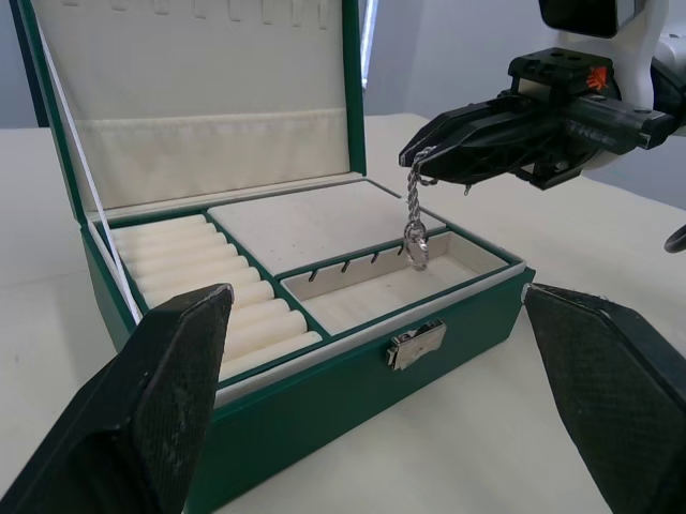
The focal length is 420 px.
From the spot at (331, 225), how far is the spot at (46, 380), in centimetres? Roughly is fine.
~18 cm
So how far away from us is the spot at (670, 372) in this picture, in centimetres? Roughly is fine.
~6 cm
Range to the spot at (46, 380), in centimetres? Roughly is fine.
~22 cm
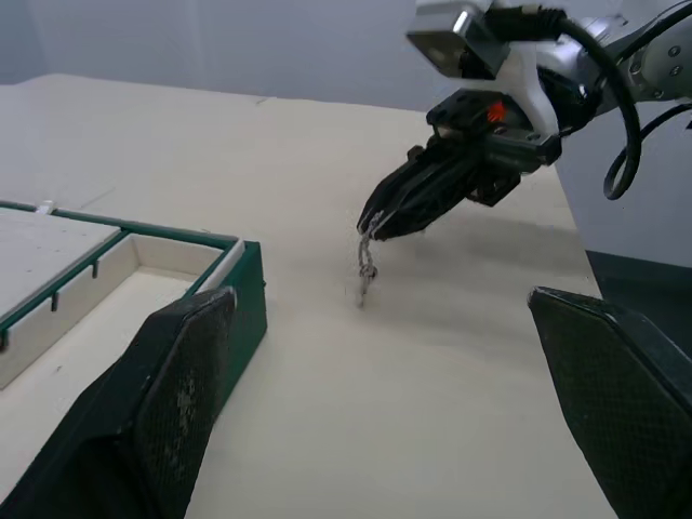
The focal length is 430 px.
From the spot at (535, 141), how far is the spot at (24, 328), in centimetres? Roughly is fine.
~23 cm
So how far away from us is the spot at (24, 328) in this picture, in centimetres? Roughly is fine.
~15 cm
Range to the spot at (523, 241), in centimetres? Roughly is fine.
~31 cm
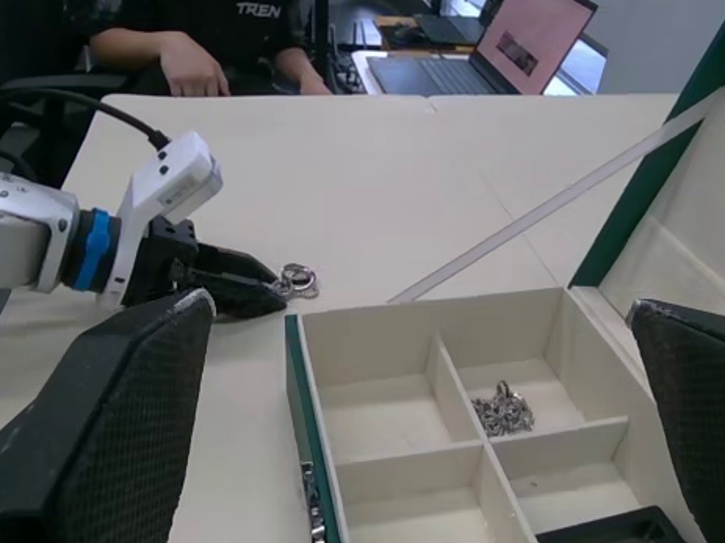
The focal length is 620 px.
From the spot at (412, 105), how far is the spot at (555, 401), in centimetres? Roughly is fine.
~48 cm
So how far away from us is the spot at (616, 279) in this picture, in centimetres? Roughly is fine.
~35 cm
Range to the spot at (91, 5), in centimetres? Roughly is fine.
~101 cm
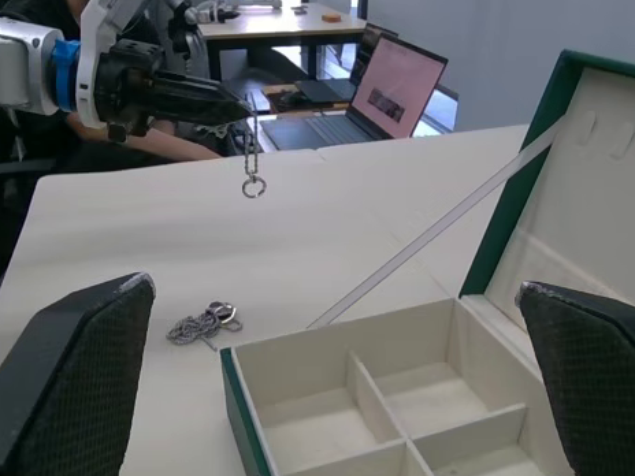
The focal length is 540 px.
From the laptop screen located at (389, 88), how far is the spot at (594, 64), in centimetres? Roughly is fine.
~92 cm
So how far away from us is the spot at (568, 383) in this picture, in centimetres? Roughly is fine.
~9 cm
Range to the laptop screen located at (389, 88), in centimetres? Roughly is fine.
~121 cm
